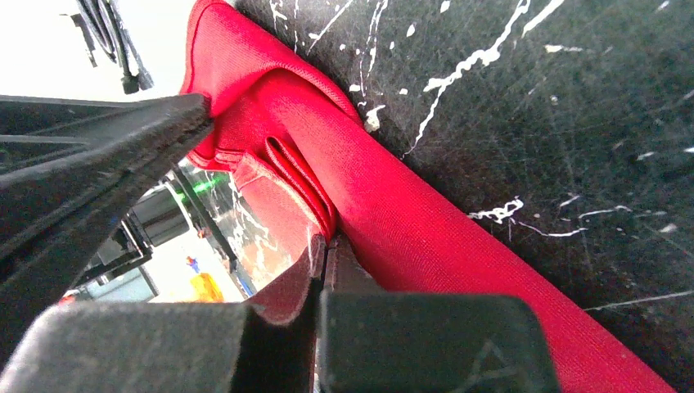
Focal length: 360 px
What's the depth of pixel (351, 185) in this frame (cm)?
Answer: 11.2 centimeters
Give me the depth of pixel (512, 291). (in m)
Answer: 0.085 meters
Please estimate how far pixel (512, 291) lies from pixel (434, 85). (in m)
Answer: 0.053 meters
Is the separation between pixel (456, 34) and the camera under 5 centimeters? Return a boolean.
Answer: false
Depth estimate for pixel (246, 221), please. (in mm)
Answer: 278 millimeters
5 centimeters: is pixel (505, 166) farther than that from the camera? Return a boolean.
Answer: true
